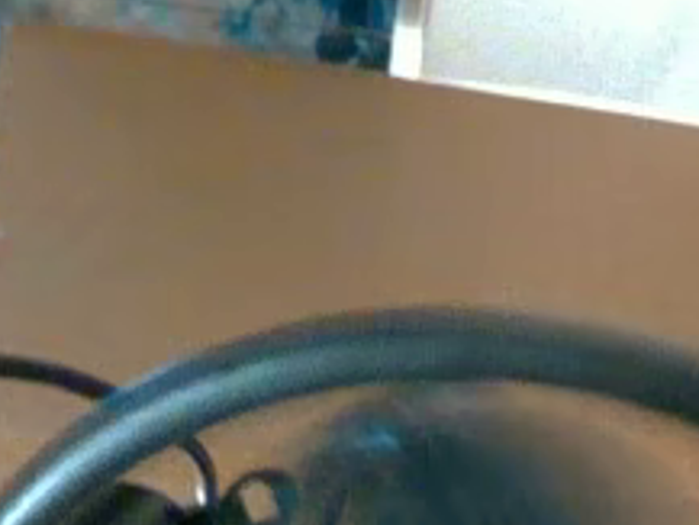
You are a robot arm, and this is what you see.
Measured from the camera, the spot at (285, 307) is 105.2 centimetres away.
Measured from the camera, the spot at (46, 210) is 107.5 centimetres away.
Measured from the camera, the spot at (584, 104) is 114.1 centimetres away.
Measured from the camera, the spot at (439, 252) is 108.0 centimetres away.
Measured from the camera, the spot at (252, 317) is 104.6 centimetres away.
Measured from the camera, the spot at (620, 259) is 108.8 centimetres away.
